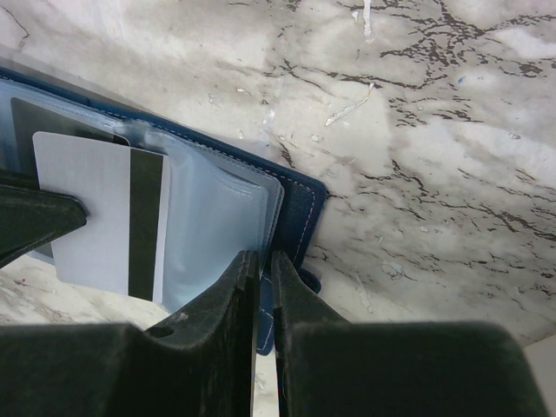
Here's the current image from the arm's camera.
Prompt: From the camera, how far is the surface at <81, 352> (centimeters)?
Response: About 3.2 centimeters from the camera.

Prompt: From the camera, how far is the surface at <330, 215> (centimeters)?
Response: About 14.2 centimeters from the camera.

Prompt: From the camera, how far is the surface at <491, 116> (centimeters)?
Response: About 10.7 centimeters from the camera.

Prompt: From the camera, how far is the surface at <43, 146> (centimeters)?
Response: About 15.0 centimeters from the camera.

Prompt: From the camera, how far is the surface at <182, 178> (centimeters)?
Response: About 15.1 centimeters from the camera.

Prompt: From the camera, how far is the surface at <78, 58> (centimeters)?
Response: About 15.2 centimeters from the camera.

